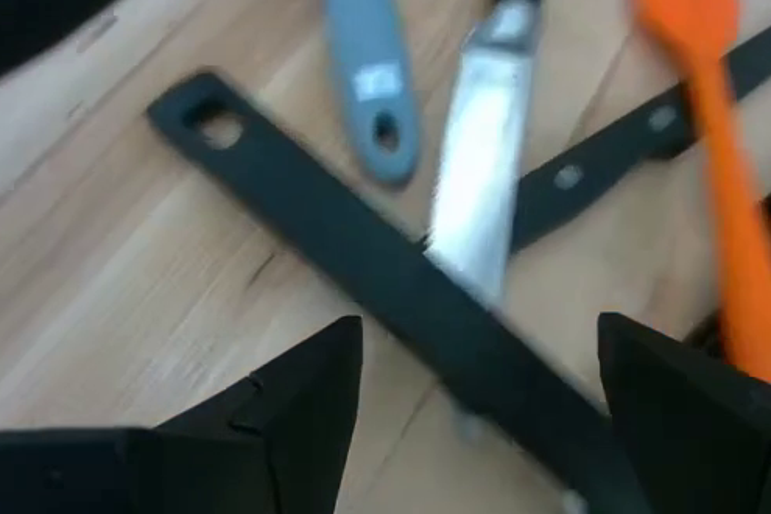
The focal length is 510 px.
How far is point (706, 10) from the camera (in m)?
0.181
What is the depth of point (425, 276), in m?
0.120
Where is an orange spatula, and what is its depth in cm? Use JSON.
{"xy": [689, 7], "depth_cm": 18.1}
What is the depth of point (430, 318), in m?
0.117
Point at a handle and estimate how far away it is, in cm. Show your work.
Pixel: (373, 80)
Edges: (336, 80), (408, 67)
Size in pixels = √((408 − 336)² + (80 − 67)²) = 73 px
True size ≈ 2.1 cm
Depth = focal length × true size / size in pixels = 510 × 2.1 / 73 = 14.7 cm
